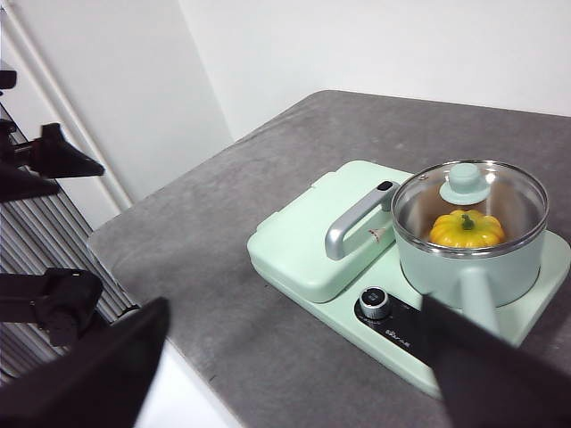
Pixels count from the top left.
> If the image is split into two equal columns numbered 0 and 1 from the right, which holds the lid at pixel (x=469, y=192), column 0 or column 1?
Column 0.
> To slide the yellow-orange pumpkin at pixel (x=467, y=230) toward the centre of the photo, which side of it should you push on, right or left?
Right.
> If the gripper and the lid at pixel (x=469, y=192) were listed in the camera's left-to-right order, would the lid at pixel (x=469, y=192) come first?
No.
